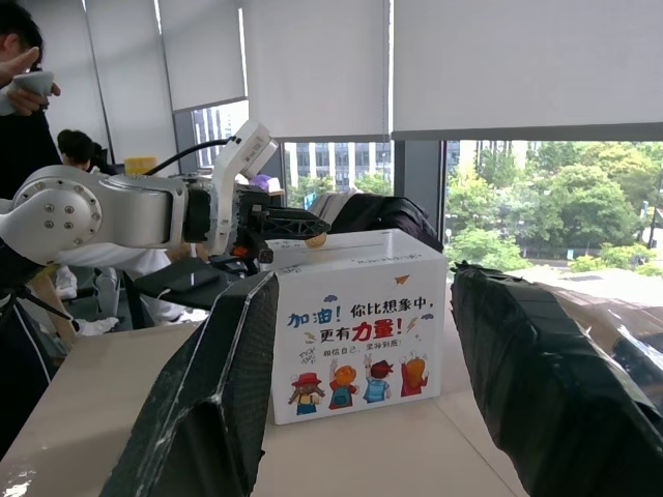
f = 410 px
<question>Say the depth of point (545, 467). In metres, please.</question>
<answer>0.065 metres.</answer>
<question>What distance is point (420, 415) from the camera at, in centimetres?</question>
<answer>Point (420, 415) sits about 39.5 centimetres away.</answer>
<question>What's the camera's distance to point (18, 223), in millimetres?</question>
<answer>Roughly 272 millimetres.</answer>
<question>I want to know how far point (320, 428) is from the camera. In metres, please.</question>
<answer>Somewhere near 0.383 metres.</answer>
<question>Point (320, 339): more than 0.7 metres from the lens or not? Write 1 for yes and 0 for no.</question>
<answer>0</answer>
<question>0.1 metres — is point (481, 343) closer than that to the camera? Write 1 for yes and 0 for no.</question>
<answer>1</answer>
